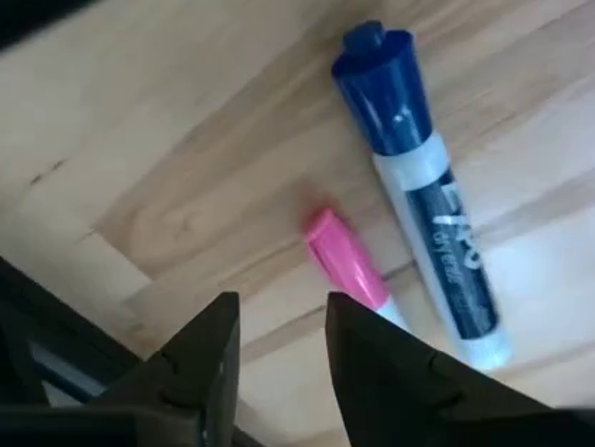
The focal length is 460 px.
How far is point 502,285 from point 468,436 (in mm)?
122

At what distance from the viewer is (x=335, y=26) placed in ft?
0.35

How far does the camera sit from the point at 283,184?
13.1 cm

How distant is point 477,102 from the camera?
124 mm

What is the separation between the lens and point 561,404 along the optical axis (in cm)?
21.6

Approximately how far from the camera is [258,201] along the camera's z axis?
0.437ft

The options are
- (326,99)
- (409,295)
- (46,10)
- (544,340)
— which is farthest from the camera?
(544,340)

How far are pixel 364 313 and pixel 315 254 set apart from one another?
1.91 inches

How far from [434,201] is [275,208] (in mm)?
43

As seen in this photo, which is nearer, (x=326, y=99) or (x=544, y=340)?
(x=326, y=99)

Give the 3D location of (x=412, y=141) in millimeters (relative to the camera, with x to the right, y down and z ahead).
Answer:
(26, -19, 109)

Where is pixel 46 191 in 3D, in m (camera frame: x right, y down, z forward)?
(-0.070, -0.009, 0.123)

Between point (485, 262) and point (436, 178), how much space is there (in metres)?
0.06

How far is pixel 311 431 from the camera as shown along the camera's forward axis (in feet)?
0.69

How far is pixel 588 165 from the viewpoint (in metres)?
0.14

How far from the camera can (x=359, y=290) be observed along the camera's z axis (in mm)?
147

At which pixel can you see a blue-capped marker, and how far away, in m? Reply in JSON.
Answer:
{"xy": [418, 195], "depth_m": 0.118}

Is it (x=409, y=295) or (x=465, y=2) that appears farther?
(x=409, y=295)
